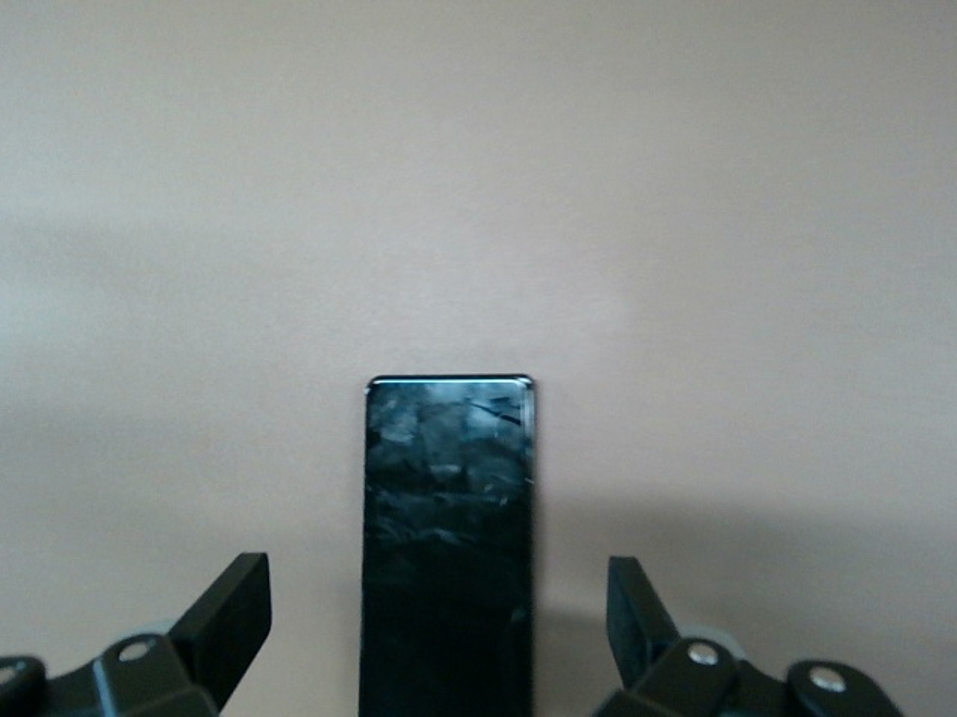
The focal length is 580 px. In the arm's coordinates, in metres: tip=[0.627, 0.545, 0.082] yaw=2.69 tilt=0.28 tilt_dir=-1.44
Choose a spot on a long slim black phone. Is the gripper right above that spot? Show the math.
Long slim black phone: at (447, 539)
Where the gripper would land: (481, 528)
Gap right in the image ≈ -0.013 m
Gap up in the image ≈ -0.004 m
Image right, in the arm's axes = (cos(yaw), sin(yaw)) = (cos(2.69), sin(2.69)) = (-0.900, 0.436)
Image up, in the arm's axes = (-sin(yaw), cos(yaw)) = (-0.436, -0.900)
Move = gap right × image right + gap up × image up = -0.013 × (-0.900, 0.436) + (-0.004) × (-0.436, -0.900) = (0.013, -0.002) m
Target = tip + move = (0.627, 0.545) + (0.013, -0.002) = (0.640, 0.543) m
Length of the move = √(0.013² + (-0.002)²) = 0.013 m
Lined up (within 0.02 m)? 0.013 < 0.02, so yes
